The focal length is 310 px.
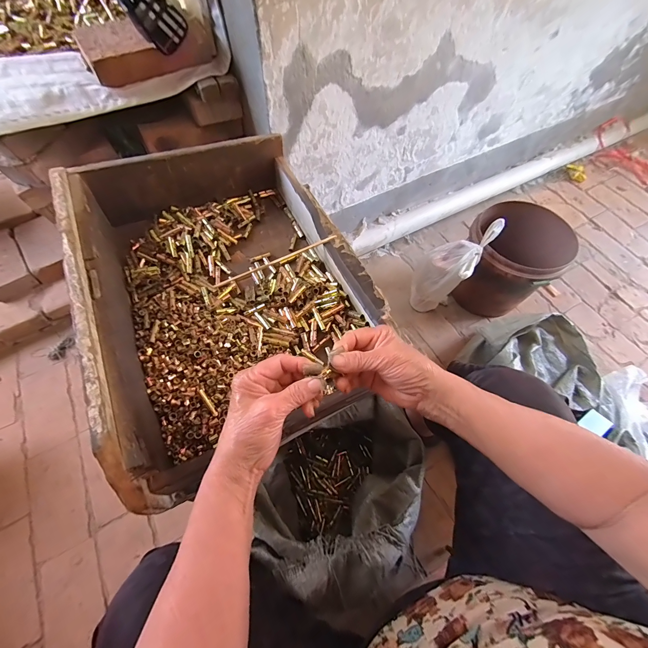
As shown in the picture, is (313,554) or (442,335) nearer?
(313,554)

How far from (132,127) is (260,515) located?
907 mm

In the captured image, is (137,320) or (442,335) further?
(442,335)

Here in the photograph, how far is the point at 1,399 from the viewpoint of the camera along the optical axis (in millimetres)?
817

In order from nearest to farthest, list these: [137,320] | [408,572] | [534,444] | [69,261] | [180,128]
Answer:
[534,444], [69,261], [137,320], [408,572], [180,128]

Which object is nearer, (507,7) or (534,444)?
(534,444)

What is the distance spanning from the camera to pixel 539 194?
50.54 inches

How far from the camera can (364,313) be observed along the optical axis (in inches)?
18.73

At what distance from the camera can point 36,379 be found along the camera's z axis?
0.849 meters

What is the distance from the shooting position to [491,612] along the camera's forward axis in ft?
0.971

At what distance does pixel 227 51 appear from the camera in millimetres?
647

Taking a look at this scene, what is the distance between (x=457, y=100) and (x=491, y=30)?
0.143 meters

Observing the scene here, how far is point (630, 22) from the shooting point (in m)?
0.889

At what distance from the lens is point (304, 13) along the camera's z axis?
1.723ft

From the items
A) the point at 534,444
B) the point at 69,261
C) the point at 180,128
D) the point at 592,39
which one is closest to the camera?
the point at 534,444

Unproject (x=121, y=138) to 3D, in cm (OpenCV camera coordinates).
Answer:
(-50.1, -45.9, 77.8)

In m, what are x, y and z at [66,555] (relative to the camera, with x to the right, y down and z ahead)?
(-0.533, 0.479, 0.649)

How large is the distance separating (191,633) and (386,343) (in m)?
0.288

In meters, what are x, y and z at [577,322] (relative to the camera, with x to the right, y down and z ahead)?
(0.826, -0.006, 1.021)

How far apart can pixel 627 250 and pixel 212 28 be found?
1.505 metres

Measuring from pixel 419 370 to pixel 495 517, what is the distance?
0.223m

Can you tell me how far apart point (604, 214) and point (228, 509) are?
5.416 feet

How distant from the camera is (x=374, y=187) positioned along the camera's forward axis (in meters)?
0.957
